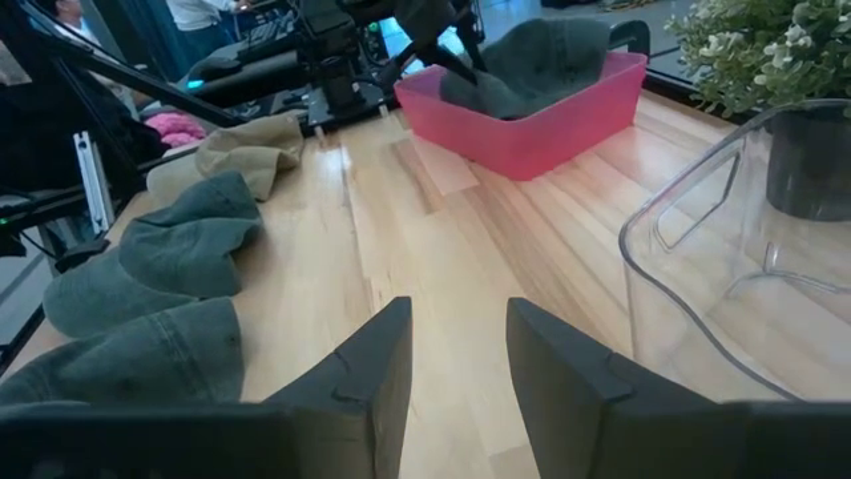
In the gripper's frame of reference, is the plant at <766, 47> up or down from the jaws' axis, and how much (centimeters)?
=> Up 7.3 cm
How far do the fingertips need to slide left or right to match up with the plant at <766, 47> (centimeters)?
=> Right 17.0 cm
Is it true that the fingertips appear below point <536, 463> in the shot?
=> No
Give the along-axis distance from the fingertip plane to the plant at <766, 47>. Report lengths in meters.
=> Approximately 0.152 m
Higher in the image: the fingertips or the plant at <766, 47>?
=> The plant at <766, 47>
